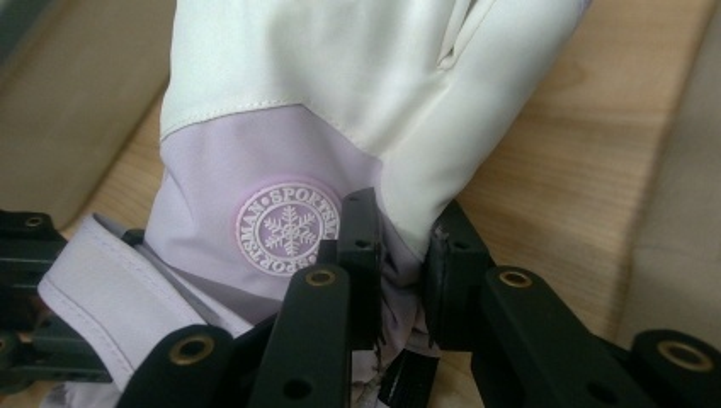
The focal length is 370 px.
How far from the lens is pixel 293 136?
0.086 m

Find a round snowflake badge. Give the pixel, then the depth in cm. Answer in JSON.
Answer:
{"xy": [288, 230], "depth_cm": 8.9}

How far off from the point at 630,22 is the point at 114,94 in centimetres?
27.4

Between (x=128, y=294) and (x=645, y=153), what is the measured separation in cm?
15.9

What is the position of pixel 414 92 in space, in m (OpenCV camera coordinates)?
(0.013, -0.026, 0.086)

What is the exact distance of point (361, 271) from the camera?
7.4 cm

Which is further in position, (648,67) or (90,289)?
(648,67)

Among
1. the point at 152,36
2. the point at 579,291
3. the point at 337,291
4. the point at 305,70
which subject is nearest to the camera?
the point at 337,291

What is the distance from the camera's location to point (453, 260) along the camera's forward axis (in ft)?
0.249

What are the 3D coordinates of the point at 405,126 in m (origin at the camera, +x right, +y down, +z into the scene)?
(0.011, -0.018, 0.089)

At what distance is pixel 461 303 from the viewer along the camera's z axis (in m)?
0.078

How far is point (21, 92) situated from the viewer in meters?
0.194

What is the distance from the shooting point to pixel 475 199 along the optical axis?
14.0 centimetres

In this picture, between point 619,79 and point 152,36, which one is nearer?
point 619,79

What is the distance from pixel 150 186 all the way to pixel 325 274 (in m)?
0.197

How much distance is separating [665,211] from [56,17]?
0.286 meters

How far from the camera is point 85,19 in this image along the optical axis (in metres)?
0.204

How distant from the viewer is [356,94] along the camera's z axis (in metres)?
0.088
